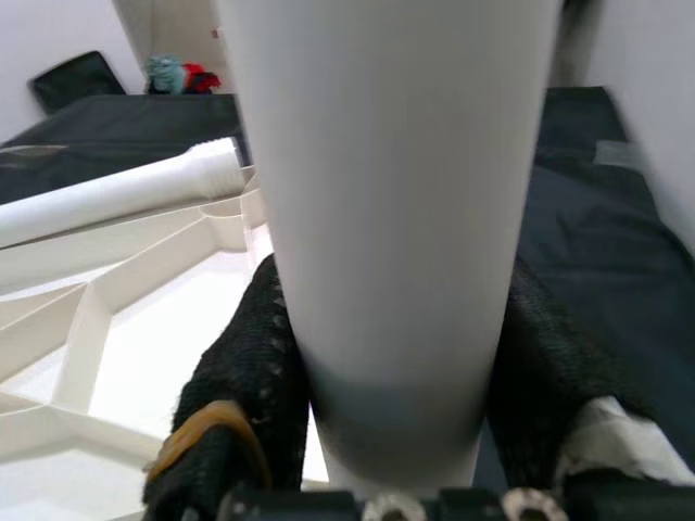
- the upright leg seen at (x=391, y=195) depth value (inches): 2.0
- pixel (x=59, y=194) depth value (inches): 14.4
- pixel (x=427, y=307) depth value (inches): 2.1
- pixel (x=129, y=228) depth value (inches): 13.4
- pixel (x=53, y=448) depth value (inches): 8.6
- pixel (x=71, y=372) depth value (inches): 9.5
